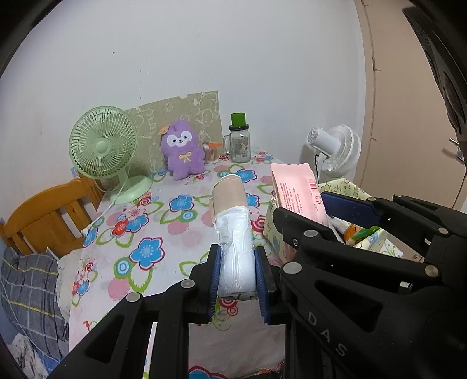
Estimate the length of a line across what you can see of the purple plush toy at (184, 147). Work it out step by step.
Real size ≈ 12.9 cm
Opposite edges: (164, 155), (198, 143)
Apparent size = √((198 − 164)² + (155 − 143)²) = 36 px
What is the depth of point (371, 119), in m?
0.881
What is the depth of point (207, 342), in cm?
20.1
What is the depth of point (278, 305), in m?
0.063
